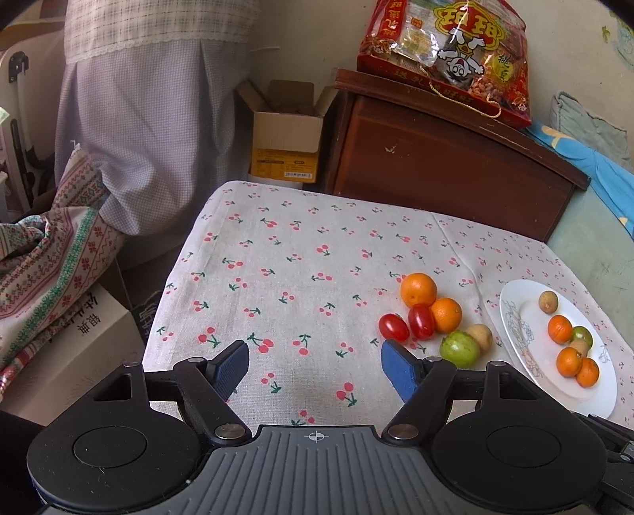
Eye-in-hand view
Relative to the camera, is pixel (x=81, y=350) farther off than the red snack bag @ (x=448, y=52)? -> nope
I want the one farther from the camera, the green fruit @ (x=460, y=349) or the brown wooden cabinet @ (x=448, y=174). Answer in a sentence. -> The brown wooden cabinet is more distant.
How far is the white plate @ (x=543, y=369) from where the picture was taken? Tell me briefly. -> Estimated at 21.4 centimetres.
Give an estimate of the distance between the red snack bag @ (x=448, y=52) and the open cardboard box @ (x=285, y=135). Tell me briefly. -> Just about 36.6 centimetres.
